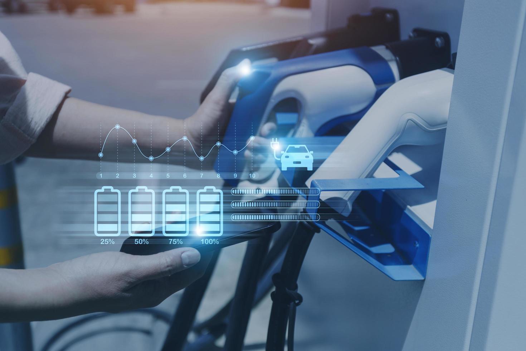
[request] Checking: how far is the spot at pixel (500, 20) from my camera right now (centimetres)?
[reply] 50.2 cm, roughly.
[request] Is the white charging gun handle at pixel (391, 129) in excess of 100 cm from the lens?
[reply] No.
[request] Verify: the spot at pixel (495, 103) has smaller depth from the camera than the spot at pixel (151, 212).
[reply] Yes.
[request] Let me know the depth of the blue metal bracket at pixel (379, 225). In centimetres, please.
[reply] It's roughly 69.7 cm from the lens.
